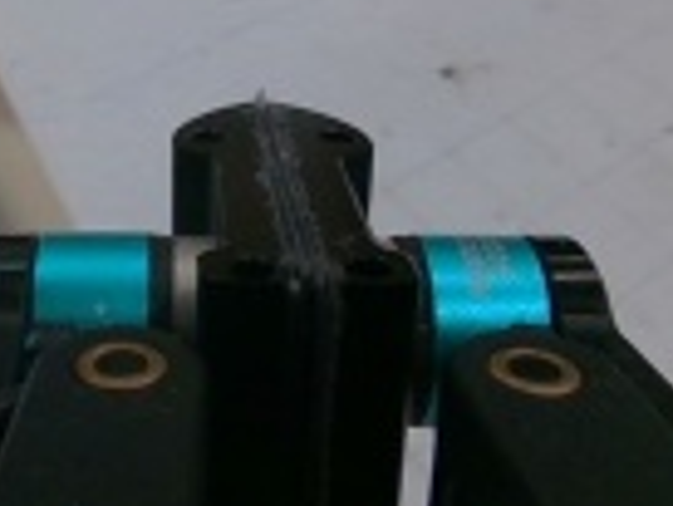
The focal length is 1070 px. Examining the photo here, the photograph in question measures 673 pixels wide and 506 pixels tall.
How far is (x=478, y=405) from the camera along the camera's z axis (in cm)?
7.1

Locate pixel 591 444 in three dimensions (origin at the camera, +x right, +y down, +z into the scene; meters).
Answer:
(0.015, 0.011, 0.068)

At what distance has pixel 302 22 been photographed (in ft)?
0.853

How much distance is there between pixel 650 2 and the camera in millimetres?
289

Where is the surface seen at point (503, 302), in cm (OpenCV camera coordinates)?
(1.2, 0.3, 8.4)

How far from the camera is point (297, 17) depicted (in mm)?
261

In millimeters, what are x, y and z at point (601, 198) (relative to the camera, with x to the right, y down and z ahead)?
(55, -12, 241)

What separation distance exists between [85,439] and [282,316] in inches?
0.74

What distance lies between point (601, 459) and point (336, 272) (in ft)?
0.070

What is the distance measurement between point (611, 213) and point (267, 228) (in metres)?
0.168

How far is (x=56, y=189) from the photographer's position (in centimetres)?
21.2

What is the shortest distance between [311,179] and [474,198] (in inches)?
5.78

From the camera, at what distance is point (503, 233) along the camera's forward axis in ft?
0.760

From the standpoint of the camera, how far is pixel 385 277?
79mm

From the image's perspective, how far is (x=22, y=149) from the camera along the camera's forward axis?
21.6 cm

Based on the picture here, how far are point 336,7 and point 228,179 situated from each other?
186 mm

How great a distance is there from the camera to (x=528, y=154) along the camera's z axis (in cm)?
24.5
